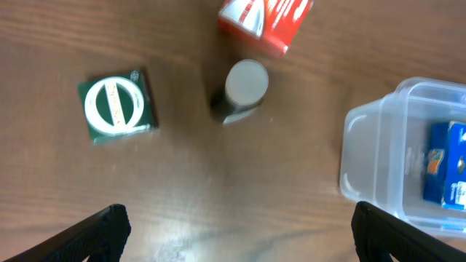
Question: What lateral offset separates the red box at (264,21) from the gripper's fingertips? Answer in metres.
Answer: 0.033 metres right

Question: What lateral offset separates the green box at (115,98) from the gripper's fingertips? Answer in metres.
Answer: 0.120 metres left

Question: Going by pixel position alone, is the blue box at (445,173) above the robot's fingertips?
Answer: yes

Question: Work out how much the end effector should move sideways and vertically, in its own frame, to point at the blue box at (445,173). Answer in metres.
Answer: 0.250 metres right, 0.094 metres down

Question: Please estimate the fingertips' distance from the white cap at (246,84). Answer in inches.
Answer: ~4.0 inches

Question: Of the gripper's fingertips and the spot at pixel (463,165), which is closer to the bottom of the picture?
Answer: the gripper's fingertips

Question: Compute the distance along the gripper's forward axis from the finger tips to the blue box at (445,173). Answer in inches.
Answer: ~6.2 inches

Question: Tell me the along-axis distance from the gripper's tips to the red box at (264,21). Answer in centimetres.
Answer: ~21.5 centimetres

